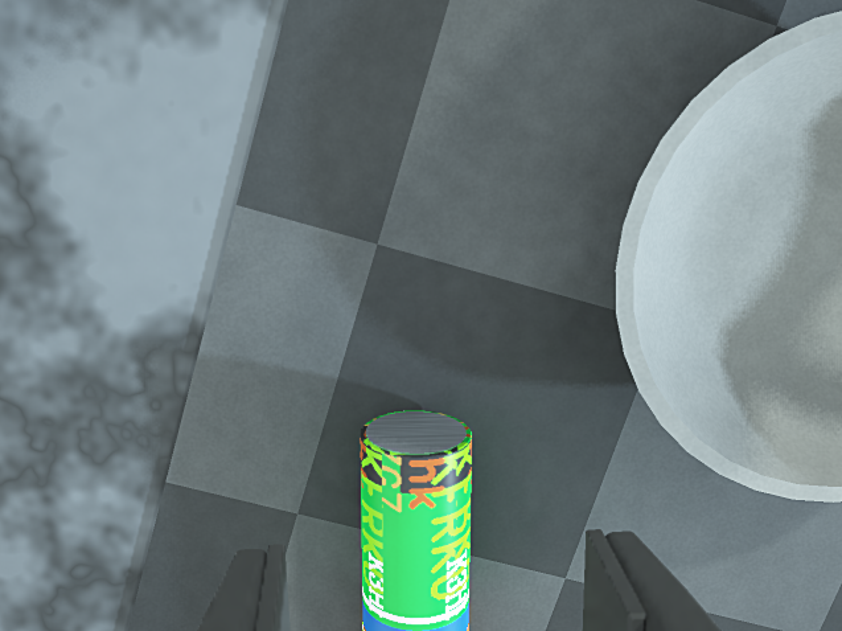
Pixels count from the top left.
what's the forward distance to the bowl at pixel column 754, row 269 from the fingertips along the gripper's axis
(in cm)
4.5 cm from the fingertips.
Relative to where the hand is now, is the bowl left or right?
Right.
Which way is the spot at pixel column 62, row 281 from the hand, and how far along each of the hand's axes? (in cm)
About 6.7 cm to the left, 3.4 cm up and 4.9 cm forward.
Is the closest approach of the TCP's axis to the spot at pixel column 532, row 185 within 3 cm?
No
